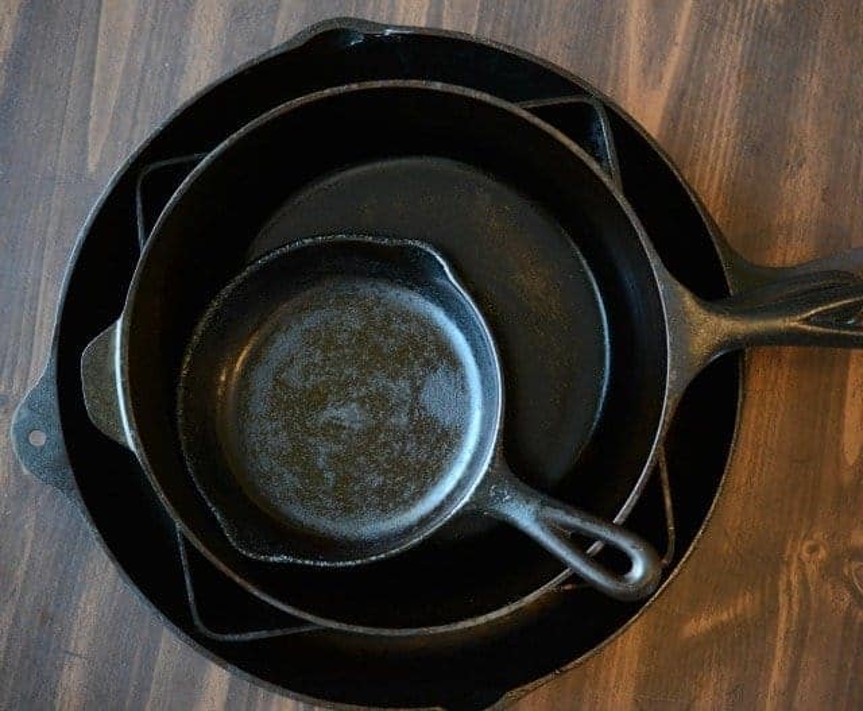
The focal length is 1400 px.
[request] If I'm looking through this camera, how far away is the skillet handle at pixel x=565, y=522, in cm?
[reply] Close to 65.2 centimeters.
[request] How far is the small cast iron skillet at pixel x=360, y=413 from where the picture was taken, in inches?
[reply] The depth is 29.7 inches.
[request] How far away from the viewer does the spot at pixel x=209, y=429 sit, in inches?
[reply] I'd say 29.9 inches.
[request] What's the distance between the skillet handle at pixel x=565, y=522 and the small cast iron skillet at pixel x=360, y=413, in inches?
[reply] Best guess: 5.9 inches.
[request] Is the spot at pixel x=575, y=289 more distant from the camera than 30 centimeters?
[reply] Yes
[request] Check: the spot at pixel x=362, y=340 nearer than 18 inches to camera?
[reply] No
